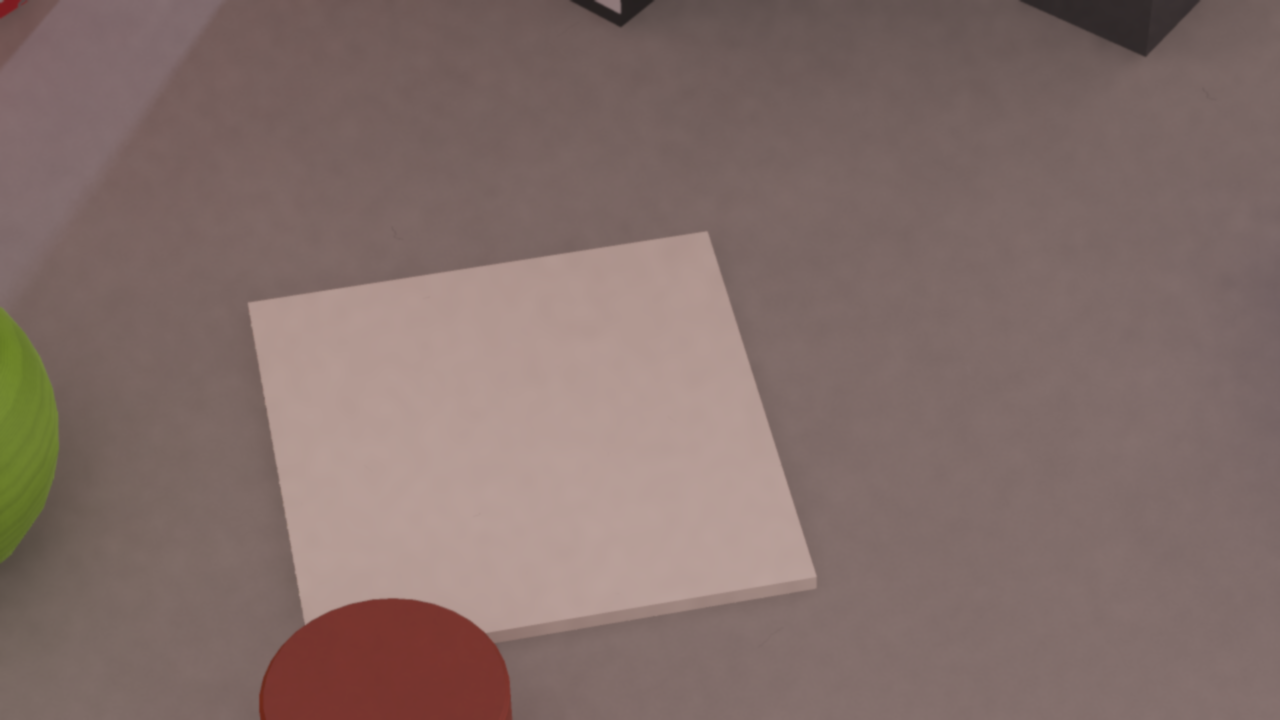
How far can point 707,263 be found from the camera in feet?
2.563

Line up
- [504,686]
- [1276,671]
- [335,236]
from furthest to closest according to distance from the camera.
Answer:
1. [335,236]
2. [1276,671]
3. [504,686]

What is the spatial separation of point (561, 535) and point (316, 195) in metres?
0.125

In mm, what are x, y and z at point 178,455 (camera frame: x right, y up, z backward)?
(-101, -21, -748)

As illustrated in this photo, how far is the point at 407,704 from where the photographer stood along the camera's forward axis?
0.647 m

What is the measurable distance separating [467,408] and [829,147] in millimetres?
120

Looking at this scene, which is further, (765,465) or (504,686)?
(765,465)

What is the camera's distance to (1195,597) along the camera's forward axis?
71.5 centimetres

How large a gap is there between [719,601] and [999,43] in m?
0.191

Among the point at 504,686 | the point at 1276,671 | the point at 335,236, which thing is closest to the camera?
the point at 504,686

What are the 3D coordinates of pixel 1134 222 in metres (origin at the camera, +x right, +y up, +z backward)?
(0.115, 0.032, -0.794)

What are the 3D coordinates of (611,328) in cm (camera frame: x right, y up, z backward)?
(-0.6, 0.7, -76.7)

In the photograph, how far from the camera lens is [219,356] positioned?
0.769m

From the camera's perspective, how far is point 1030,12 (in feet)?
2.775

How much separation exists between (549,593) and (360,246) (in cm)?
11.8

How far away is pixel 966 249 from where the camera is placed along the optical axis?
78.8 centimetres

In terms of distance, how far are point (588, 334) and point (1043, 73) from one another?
0.465ft

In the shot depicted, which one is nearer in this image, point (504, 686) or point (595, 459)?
point (504, 686)

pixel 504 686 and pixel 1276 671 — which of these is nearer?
pixel 504 686

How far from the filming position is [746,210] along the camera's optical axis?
799 mm

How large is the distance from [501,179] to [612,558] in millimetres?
124

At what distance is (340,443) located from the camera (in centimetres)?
74.4

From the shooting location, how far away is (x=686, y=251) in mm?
784
